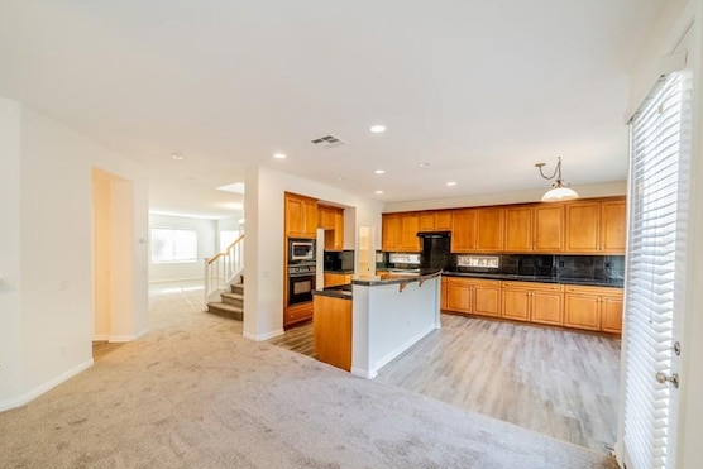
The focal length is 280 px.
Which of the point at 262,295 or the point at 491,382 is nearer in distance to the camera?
the point at 491,382

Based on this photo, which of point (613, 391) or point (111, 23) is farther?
point (613, 391)

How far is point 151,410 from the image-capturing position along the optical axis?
235 centimetres

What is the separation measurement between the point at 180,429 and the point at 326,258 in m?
5.03

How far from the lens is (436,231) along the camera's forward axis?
7.05 m

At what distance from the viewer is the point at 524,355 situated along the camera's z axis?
397cm

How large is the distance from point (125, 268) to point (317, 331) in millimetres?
3072

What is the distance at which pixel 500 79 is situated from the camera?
2.13 metres

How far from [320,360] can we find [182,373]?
1.62 meters

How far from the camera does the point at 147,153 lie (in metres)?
3.72

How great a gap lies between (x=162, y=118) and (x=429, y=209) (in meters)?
5.90

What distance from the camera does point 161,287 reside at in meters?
9.49

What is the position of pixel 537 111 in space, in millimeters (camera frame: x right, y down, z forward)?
(1657, -1087, 2647)

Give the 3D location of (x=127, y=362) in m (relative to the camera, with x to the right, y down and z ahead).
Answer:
(-2.80, 1.59, 3.31)

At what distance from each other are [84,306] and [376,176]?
4.40 meters

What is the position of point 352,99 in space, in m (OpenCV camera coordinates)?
(-0.01, -1.10, 2.37)

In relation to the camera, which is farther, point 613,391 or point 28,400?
point 613,391

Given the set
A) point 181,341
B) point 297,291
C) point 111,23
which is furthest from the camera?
point 297,291

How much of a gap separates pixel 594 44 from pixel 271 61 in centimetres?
199

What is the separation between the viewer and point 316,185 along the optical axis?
552 centimetres

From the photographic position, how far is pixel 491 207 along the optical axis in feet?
21.1

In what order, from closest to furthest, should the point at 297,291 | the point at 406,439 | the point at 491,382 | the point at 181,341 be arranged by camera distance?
1. the point at 406,439
2. the point at 491,382
3. the point at 181,341
4. the point at 297,291

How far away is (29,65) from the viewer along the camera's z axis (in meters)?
1.93
